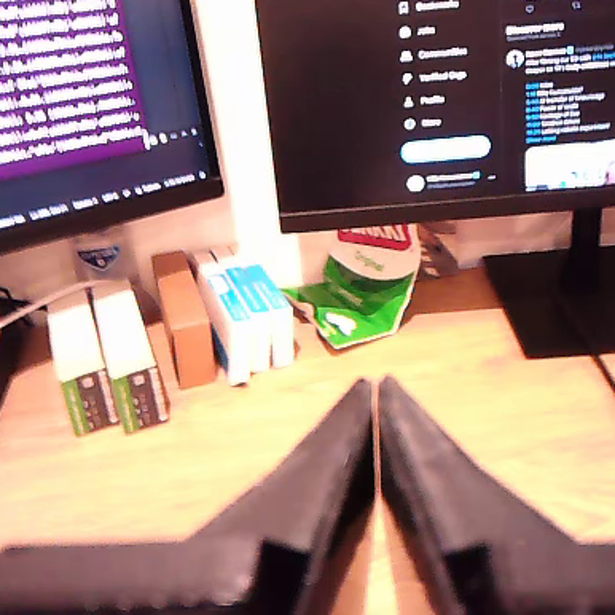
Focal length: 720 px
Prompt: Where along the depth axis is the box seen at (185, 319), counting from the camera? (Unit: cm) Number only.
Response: 56

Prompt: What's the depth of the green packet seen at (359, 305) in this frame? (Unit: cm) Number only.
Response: 65

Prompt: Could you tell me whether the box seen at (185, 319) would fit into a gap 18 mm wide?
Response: no

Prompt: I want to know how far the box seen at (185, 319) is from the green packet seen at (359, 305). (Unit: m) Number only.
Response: 0.16

